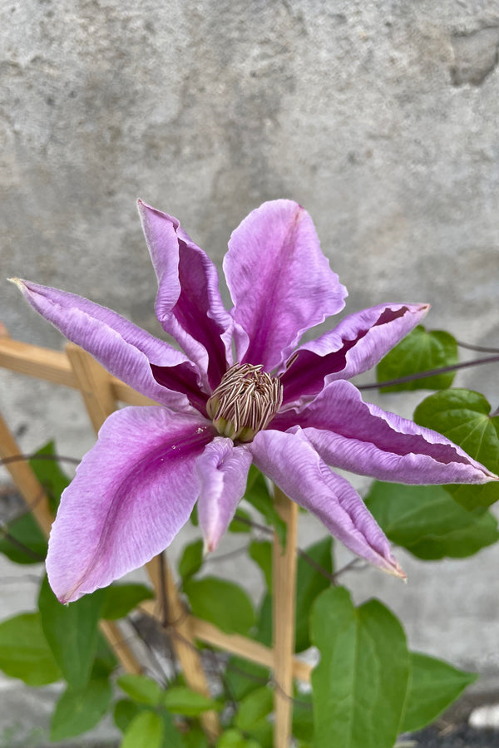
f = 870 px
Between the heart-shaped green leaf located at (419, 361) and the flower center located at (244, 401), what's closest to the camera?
the flower center

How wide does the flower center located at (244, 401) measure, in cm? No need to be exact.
3 centimetres

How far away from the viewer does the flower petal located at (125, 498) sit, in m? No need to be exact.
0.27 metres

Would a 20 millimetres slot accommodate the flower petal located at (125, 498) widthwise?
no

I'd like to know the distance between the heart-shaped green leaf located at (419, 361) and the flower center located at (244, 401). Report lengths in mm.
103 millimetres

